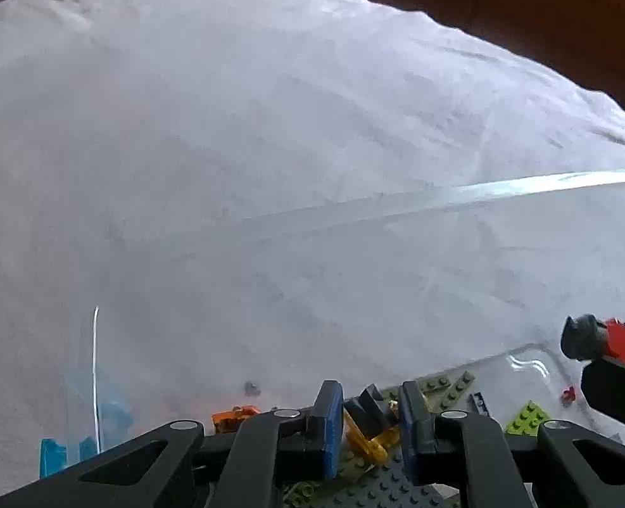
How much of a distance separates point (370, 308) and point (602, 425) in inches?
6.98

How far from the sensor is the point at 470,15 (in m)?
1.212

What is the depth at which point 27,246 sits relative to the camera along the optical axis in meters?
0.330

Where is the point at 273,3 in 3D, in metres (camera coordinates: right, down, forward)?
(-0.067, -0.371, 0.632)

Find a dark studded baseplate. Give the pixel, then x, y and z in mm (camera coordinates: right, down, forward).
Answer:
[382, 493], at (34, 125, 223)

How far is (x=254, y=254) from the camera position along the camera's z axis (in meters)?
0.333

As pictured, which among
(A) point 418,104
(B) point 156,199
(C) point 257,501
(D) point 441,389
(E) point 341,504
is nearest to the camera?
(C) point 257,501

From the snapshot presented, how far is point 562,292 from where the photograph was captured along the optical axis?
321 mm

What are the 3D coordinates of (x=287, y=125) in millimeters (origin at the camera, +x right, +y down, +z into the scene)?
(-25, -120, 432)

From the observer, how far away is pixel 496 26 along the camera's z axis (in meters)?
1.186

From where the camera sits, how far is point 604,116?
496mm

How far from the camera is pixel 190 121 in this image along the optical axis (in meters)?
0.432

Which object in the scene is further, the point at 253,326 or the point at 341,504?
the point at 253,326

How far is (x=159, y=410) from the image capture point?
0.258 metres

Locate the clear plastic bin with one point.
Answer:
(553,182)

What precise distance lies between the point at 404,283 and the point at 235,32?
42.1cm

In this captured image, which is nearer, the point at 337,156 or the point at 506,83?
the point at 337,156

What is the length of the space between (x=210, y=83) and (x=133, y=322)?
0.290m

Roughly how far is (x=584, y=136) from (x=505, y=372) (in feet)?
1.095

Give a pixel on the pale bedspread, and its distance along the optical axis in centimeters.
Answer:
(173, 132), 42.1 centimeters
